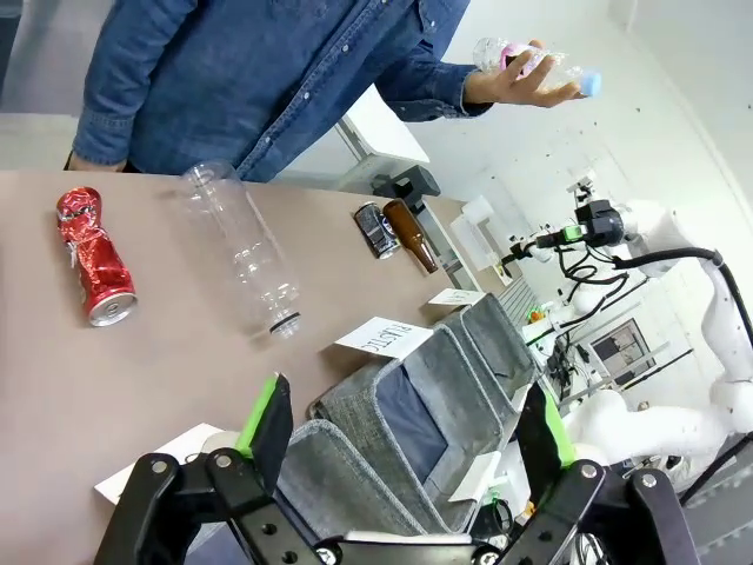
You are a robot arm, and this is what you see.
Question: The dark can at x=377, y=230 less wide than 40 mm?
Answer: no

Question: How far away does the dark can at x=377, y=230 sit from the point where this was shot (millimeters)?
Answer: 844 mm

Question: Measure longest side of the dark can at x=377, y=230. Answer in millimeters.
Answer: 114 mm

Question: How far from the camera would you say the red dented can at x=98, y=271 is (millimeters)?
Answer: 324 mm

